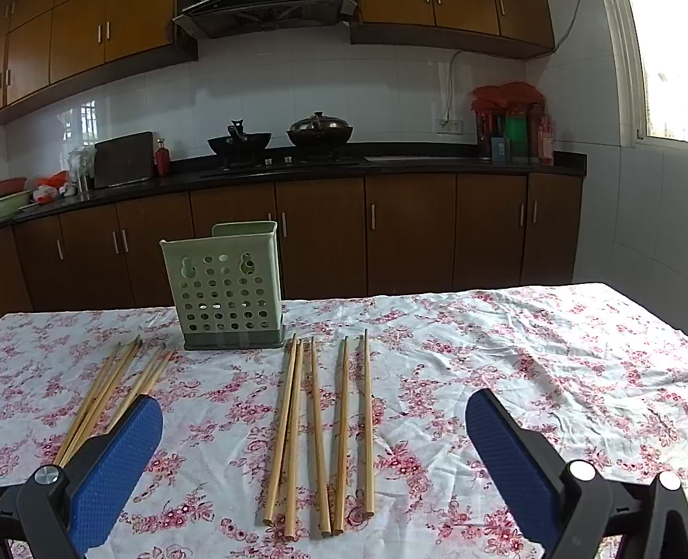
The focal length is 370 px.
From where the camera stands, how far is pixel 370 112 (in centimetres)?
191.1

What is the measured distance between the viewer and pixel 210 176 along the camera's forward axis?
1.498m

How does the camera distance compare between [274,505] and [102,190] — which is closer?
[274,505]

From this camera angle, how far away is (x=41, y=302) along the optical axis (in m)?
1.527

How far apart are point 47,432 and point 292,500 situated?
0.264m

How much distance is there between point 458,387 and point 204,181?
1394 millimetres

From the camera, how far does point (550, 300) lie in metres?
0.539

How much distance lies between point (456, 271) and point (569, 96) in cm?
118.4

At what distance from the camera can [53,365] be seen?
36.5 centimetres

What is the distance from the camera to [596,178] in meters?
1.450

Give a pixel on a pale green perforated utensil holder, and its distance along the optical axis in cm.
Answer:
[227, 291], 40.0 cm

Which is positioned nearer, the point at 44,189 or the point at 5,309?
the point at 5,309

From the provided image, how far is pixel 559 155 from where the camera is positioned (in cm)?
166.6

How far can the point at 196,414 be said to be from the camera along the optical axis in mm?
311

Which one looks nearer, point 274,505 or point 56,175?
point 274,505

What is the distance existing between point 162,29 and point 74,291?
55.66 inches

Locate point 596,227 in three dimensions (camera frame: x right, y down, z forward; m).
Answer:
(1.271, -0.264, 1.501)

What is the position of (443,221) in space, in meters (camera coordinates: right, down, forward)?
(0.447, -0.256, 1.580)
